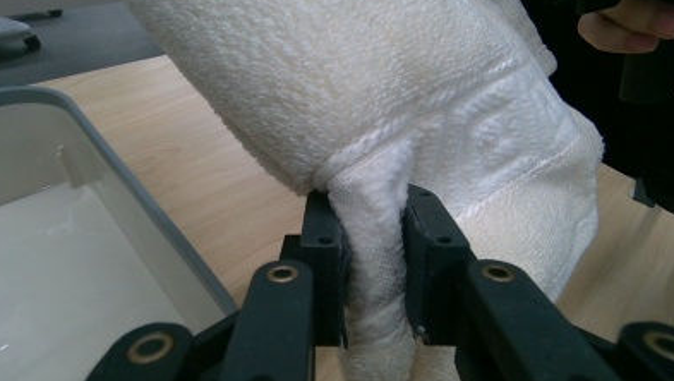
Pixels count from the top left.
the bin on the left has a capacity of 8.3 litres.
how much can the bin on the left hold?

8.3 litres

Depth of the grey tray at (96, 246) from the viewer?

27.3 centimeters

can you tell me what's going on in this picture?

a black gripper is pinching a white towel above a light wooden table, with a pale grey-rimmed bin off to the left.

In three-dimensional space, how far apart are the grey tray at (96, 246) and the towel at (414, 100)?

27.5 centimeters

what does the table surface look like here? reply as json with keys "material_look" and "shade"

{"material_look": "wood grain", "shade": "light"}

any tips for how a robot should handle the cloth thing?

grip a fold firmly and lift slowly

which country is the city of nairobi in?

kenya

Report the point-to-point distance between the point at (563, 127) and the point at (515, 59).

3.7 centimeters

